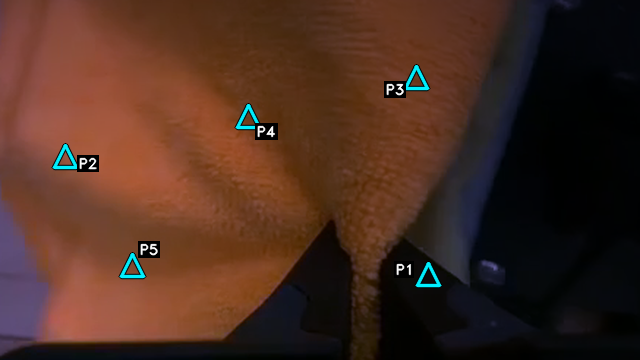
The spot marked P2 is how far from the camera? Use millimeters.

About 139 mm

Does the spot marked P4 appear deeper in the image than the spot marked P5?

No

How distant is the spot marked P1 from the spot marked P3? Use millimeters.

About 39 mm

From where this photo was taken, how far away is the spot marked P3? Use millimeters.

About 95 mm

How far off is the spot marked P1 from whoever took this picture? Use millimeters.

About 78 mm

